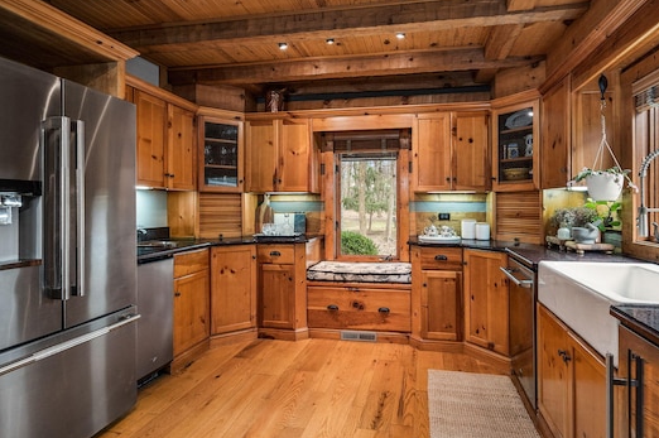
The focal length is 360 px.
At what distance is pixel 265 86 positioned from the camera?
415cm

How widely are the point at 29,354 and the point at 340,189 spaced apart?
299 centimetres

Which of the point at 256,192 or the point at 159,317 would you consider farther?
the point at 256,192

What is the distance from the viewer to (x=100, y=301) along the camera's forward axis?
2.05 meters

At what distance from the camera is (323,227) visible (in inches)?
162

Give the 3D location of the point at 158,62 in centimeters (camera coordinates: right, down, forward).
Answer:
(-159, -147, 349)

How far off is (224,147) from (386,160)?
5.70ft

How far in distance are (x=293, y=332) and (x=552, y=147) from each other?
275 cm

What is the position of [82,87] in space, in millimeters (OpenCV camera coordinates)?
(-1254, -674, 1931)

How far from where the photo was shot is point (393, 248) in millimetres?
3996

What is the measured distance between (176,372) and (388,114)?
9.70ft

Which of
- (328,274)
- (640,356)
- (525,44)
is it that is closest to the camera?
(640,356)

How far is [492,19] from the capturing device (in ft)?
7.57

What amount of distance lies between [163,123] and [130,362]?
1.98 m

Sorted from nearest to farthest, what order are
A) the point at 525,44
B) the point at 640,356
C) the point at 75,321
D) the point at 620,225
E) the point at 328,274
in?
the point at 640,356 < the point at 75,321 < the point at 620,225 < the point at 525,44 < the point at 328,274

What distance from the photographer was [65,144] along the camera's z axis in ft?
5.75

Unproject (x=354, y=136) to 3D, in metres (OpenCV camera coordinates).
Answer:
(0.29, -0.91, 3.98)

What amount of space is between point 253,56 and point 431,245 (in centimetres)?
236

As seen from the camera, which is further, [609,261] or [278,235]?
[278,235]

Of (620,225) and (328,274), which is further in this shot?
(328,274)

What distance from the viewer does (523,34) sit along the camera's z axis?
2593mm

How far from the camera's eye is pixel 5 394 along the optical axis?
5.24 feet

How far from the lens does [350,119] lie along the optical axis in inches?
146
